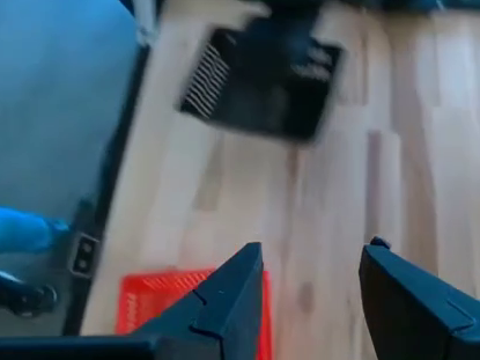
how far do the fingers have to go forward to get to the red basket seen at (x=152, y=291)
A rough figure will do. That'd be 0.26 meters.
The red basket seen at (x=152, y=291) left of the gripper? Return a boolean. True
